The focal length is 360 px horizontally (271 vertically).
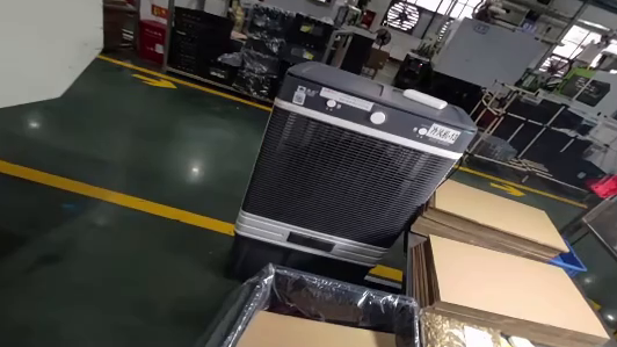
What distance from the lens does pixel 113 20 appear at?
512.9cm

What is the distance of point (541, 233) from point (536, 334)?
1.797 ft

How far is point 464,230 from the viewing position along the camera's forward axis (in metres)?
1.14

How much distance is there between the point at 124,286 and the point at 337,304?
47.94 inches

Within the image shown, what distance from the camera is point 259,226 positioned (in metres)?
1.38

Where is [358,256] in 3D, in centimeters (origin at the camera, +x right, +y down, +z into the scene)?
(20.3, 43.8, 136.9)

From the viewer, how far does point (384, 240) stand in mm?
1282

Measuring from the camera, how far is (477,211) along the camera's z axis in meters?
1.42

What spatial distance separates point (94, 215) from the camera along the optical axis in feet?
6.41

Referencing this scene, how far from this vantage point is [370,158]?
112.5cm

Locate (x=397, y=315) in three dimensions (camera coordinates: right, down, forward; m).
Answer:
(0.206, 0.435, 0.771)

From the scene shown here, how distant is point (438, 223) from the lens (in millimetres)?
1173

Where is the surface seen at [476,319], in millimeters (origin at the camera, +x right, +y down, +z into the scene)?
(435, 500, 835)

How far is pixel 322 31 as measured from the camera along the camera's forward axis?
3445mm
